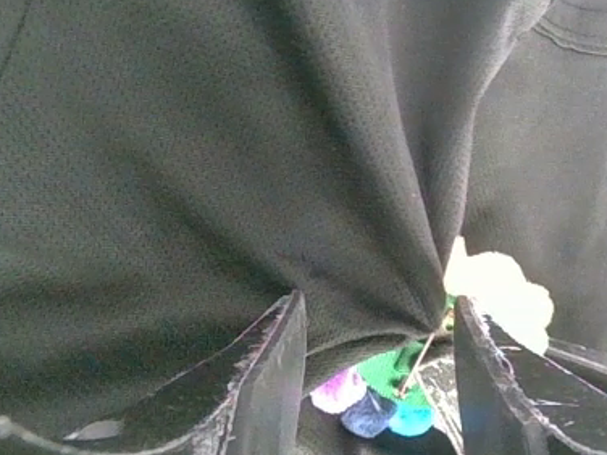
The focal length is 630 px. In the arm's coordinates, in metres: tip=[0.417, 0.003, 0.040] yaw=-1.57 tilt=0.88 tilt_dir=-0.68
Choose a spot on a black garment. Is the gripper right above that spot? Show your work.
Black garment: pixel (183, 84)
Spot straight below the gripper: (358, 302)
Gap right in the picture ≈ -0.036 m
Gap up in the picture ≈ 0.052 m
Picture right, in the arm's axes = (cos(yaw), sin(yaw)) = (cos(-1.57), sin(-1.57)) = (0.001, -1.000)
Picture up, in the arm's axes = (-sin(yaw), cos(yaw)) = (1.000, 0.001)
Move = gap right * picture right + gap up * picture up = -0.036 * (0.001, -1.000) + 0.052 * (1.000, 0.001) = (0.052, 0.036) m
Goal = tip + move = (0.417, 0.003) + (0.052, 0.036) = (0.469, 0.039) m
Length of the move = sqrt(0.052^2 + 0.036^2) = 0.063 m
Lined up (within 0.02 m)? 0.063 >= 0.02, so no
